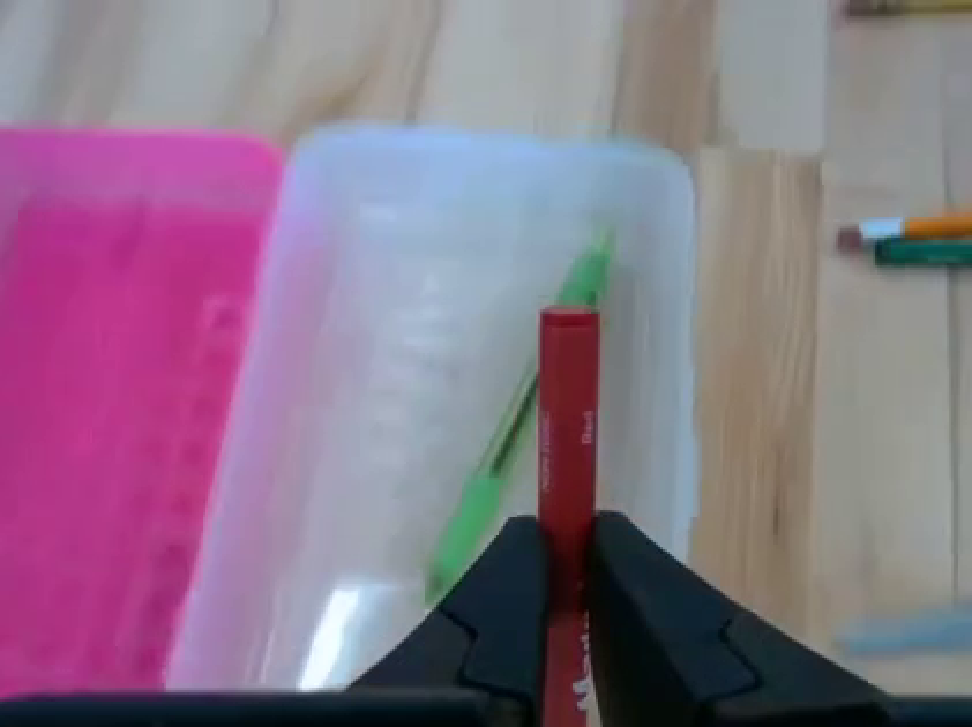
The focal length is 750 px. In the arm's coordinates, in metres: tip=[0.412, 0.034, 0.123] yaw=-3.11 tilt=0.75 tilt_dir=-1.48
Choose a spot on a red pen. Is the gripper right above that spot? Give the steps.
Red pen: at (564, 428)
Spot straight below the gripper: (573, 553)
Error right in the image ≈ -0.002 m
Error up in the image ≈ 0.010 m
Image right, in the arm's axes = (cos(yaw), sin(yaw)) = (cos(-3.11), sin(-3.11)) = (-1.000, -0.032)
Image up, in the arm's axes = (-sin(yaw), cos(yaw)) = (0.032, -1.000)
Move = error right × image right + error up × image up = -0.002 × (-1.000, -0.032) + 0.010 × (0.032, -1.000) = (0.002, -0.010) m
Goal = tip + move = (0.412, 0.034) + (0.002, -0.010) = (0.414, 0.024) m
Distance to move = √(0.002² + (-0.010)²) = 0.010 m
Lined up (within 0.02 m)? 0.010 < 0.02, so yes
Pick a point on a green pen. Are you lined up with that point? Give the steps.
Green pen: at (506, 451)
Spot straight below the gripper: (573, 553)
Error right in the image ≈ -0.017 m
Error up in the image ≈ 0.061 m
Image right, in the arm's axes = (cos(yaw), sin(yaw)) = (cos(-3.11), sin(-3.11)) = (-1.000, -0.032)
Image up, in the arm's axes = (-sin(yaw), cos(yaw)) = (0.032, -1.000)
Move = error right × image right + error up × image up = -0.017 × (-1.000, -0.032) + 0.061 × (0.032, -1.000) = (0.019, -0.060) m
Goal = tip + move = (0.412, 0.034) + (0.019, -0.060) = (0.431, -0.026) m
Distance to move = √(0.019² + (-0.060)²) = 0.063 m
Lined up (within 0.02 m)? 0.063 ≥ 0.02, so no
